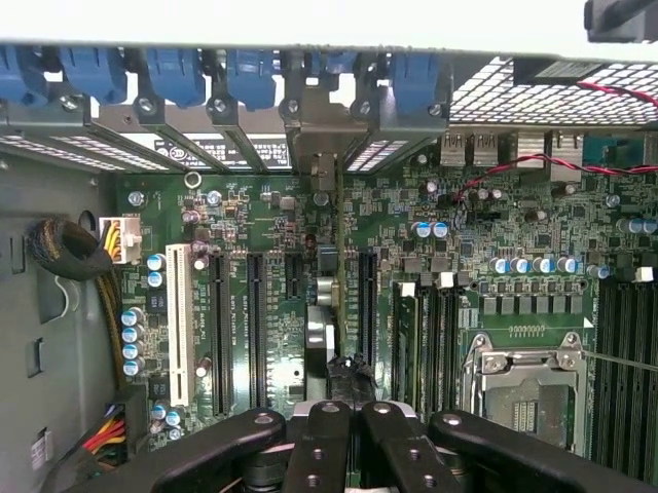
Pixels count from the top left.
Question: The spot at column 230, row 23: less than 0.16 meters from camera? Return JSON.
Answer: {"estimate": true}

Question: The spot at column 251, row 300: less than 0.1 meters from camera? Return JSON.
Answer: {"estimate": false}

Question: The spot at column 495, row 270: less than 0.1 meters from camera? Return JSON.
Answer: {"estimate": false}

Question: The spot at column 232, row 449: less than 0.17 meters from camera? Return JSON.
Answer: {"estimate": true}

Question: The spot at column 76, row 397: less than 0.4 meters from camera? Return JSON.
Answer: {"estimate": true}

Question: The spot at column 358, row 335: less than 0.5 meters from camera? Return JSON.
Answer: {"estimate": true}

